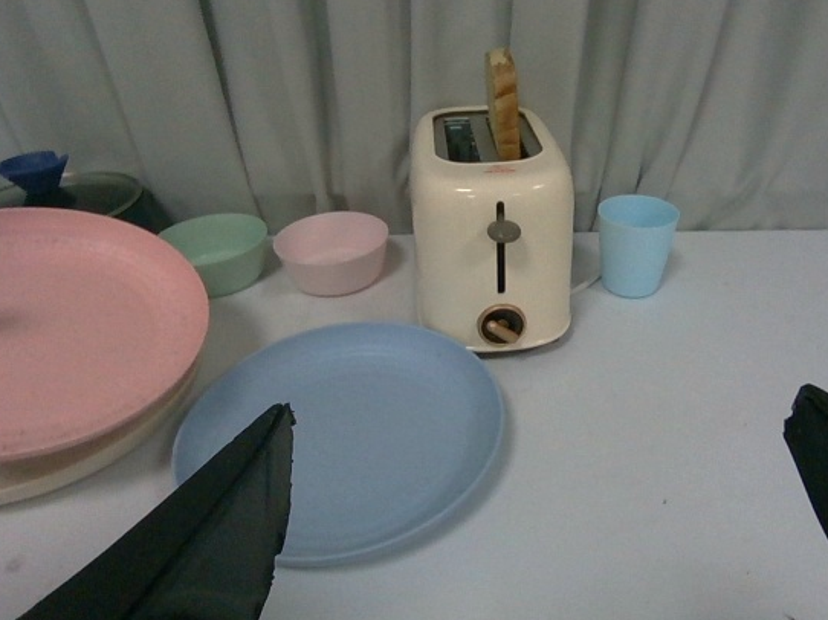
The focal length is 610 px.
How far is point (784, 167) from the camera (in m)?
0.67
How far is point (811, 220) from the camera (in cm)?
71.0
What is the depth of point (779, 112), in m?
0.63
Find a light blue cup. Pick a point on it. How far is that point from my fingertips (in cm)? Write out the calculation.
Where the fingertips would meet: pixel (514, 408), depth: about 10.0 cm
Light blue cup: pixel (637, 243), depth: about 56.6 cm
Forward = object depth - fingertip depth = 56.6 - 10.0 = 46.6 cm
Right of the fingertips: about 15.1 cm
Down from the fingertips: about -4.9 cm
Total distance = sqrt(forward^2 + right^2 + down^2) = sqrt(46.6^2 + 15.1^2 + (-4.9)^2) = 49.2 cm
